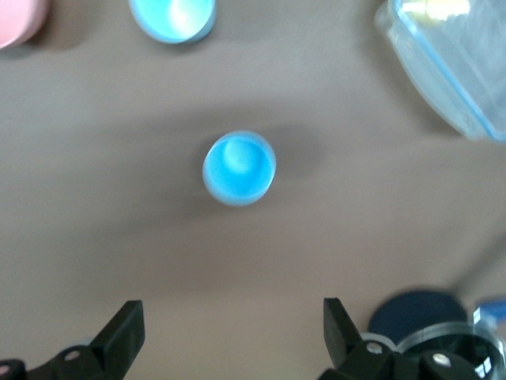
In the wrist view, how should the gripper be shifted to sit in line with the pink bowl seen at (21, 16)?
left by 25.9 cm, up by 24.0 cm
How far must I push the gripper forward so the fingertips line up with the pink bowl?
22.3 cm
